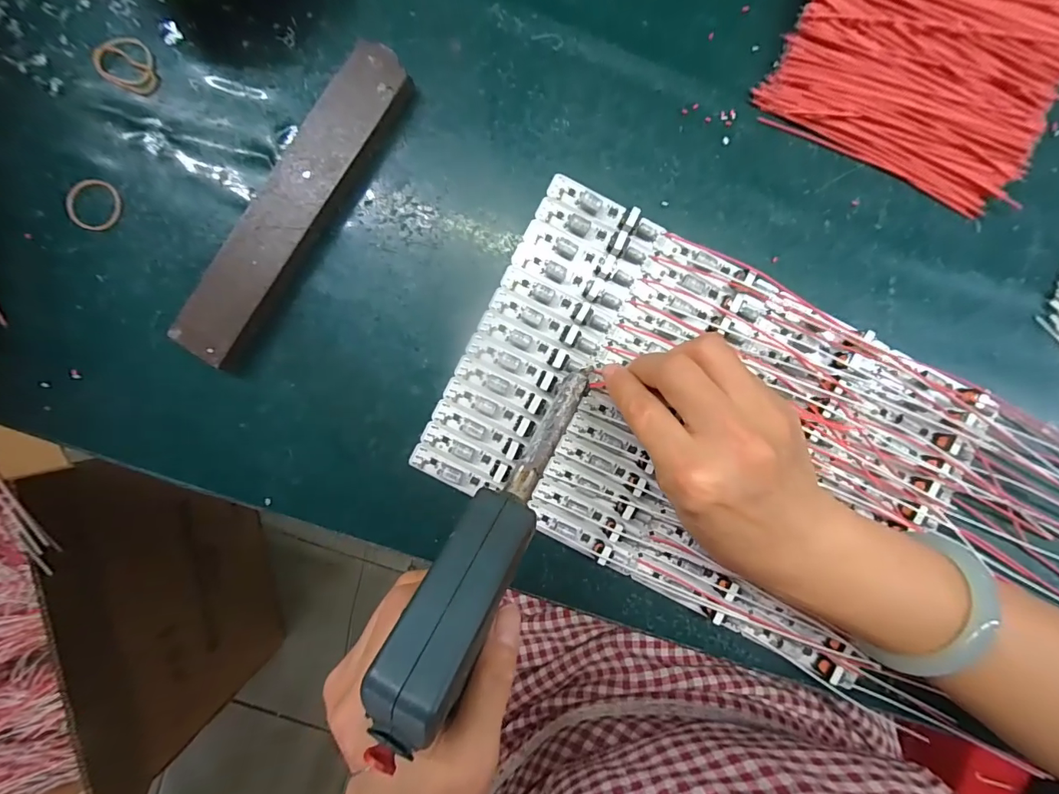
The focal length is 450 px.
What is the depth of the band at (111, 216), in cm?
25.7
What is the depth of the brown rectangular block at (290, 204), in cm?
25.4
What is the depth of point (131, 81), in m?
0.256
